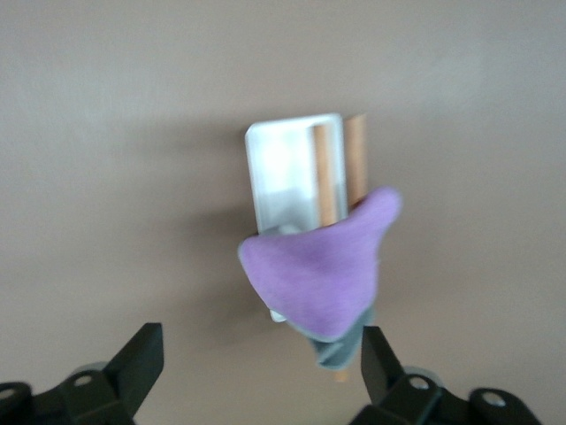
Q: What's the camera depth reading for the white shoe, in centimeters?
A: This photo doesn't show any white shoe.
